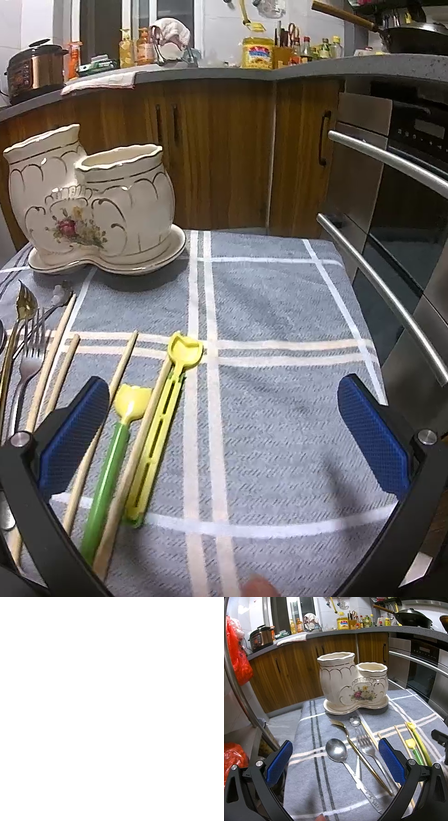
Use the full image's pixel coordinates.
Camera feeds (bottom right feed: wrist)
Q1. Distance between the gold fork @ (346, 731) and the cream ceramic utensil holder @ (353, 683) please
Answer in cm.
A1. The distance is about 11.0 centimetres.

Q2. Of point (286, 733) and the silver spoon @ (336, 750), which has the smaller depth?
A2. The silver spoon @ (336, 750) is closest.

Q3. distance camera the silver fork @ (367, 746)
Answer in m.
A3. Around 0.201 metres.

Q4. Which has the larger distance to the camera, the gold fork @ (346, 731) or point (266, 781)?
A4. The gold fork @ (346, 731) is the more distant one.

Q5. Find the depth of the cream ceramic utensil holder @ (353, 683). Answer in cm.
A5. It's 22.4 centimetres away.

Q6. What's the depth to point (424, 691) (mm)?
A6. 449 millimetres.

